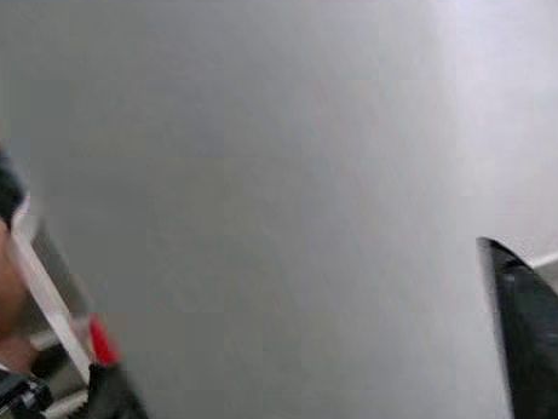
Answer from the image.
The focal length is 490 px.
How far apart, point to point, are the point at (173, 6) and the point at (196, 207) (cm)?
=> About 1.8cm
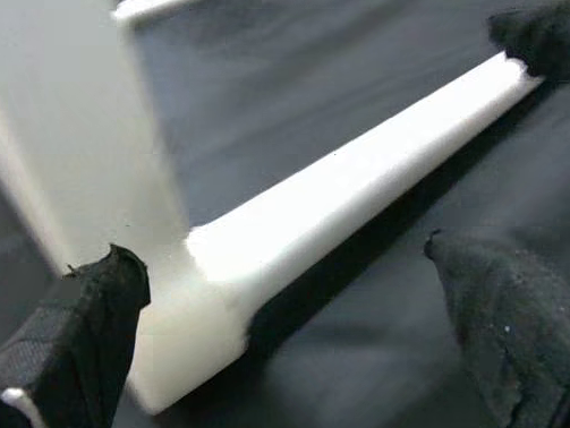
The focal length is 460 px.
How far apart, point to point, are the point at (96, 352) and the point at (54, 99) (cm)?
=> About 6.6cm
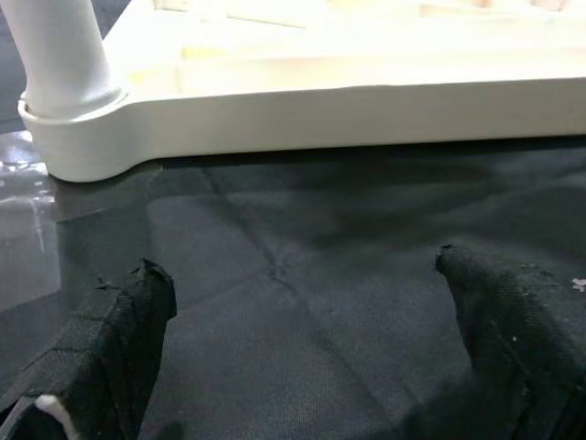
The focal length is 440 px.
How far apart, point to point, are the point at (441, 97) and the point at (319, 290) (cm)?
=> About 12.7cm
